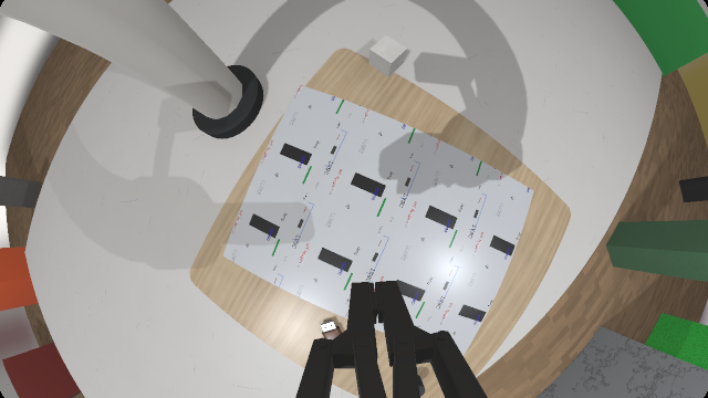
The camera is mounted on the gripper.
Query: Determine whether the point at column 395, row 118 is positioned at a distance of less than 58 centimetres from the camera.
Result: yes
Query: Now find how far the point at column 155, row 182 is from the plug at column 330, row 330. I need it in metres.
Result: approximately 0.285 metres
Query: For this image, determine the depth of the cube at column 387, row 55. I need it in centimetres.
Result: approximately 22.8 centimetres
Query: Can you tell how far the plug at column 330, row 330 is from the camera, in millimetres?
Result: approximately 232 millimetres
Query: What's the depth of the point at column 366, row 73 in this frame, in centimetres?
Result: approximately 25.7 centimetres
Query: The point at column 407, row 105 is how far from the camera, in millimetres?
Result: approximately 253 millimetres
